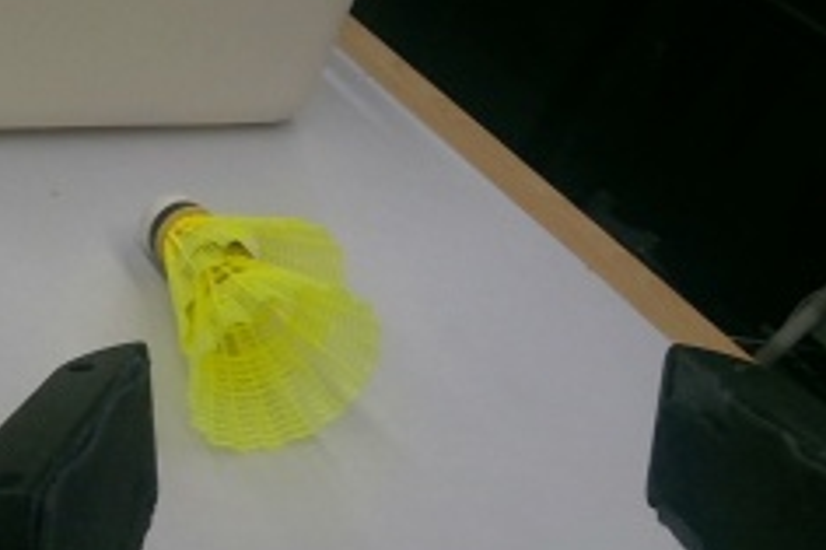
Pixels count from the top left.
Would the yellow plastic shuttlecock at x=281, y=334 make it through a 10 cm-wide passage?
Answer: yes
